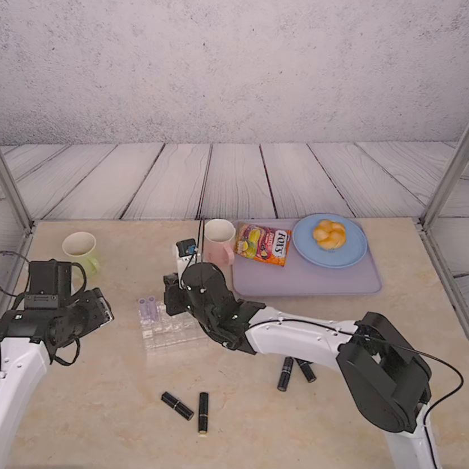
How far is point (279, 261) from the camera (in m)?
1.112
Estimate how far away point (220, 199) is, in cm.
121.6
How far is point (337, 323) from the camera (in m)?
0.584
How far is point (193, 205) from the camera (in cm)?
123.5
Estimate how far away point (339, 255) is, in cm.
113.3
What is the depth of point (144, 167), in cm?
112.7
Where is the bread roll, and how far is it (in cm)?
(329, 235), 115.1 cm
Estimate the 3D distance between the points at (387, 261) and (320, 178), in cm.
28.5
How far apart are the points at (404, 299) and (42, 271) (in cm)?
86.1
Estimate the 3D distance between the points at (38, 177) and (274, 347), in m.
0.832
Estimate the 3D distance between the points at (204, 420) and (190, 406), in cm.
4.2
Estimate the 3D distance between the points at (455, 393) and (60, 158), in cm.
99.6
